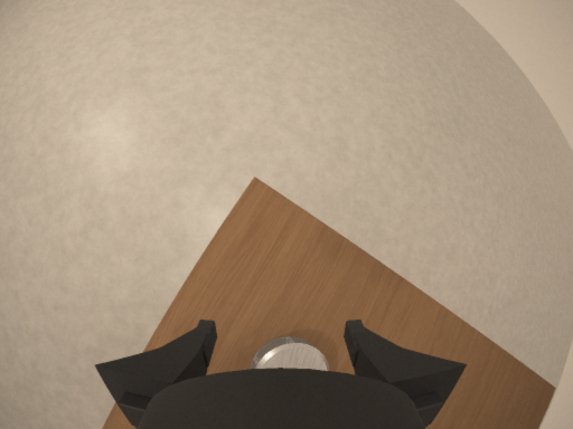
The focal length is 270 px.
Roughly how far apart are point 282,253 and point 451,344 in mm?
322

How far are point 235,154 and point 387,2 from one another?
2.173m

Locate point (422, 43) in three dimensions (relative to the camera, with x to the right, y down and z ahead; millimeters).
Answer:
(1193, -1508, 1796)

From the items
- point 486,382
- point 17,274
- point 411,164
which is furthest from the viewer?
point 411,164

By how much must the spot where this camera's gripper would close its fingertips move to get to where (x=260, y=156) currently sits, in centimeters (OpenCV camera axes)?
(-12.0, -32.2, 110.8)

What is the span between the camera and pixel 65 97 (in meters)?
1.013

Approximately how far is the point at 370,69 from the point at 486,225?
4.481 ft

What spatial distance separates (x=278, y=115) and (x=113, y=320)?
124.3cm

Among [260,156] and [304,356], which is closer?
[304,356]

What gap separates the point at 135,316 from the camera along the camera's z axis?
957 millimetres

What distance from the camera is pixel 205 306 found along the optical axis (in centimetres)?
27.0

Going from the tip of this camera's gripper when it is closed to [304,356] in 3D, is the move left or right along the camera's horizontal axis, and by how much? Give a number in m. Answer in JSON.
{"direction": "right", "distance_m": 0.022}

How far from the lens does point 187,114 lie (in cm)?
117.2

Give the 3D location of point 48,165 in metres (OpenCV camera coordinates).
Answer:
(-1.185, -0.243, 0.944)

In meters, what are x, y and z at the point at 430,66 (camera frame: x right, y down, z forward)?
(1.179, -1.216, 1.737)

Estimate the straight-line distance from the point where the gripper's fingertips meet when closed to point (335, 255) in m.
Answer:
0.211

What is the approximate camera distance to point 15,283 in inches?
31.33

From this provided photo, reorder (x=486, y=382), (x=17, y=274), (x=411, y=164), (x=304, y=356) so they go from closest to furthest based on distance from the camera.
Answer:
(x=304, y=356), (x=486, y=382), (x=17, y=274), (x=411, y=164)

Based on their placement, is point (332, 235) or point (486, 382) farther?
point (486, 382)

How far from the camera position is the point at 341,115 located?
1.386 meters

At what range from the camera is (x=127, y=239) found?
1.007m

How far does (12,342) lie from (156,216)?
3.611 ft

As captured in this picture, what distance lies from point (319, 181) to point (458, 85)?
5.675 feet

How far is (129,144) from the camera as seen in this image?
3.530ft

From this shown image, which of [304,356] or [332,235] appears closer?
[304,356]

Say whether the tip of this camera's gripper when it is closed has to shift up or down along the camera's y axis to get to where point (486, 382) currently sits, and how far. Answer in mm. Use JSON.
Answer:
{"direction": "down", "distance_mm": 281}

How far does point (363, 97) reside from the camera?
1.455 metres
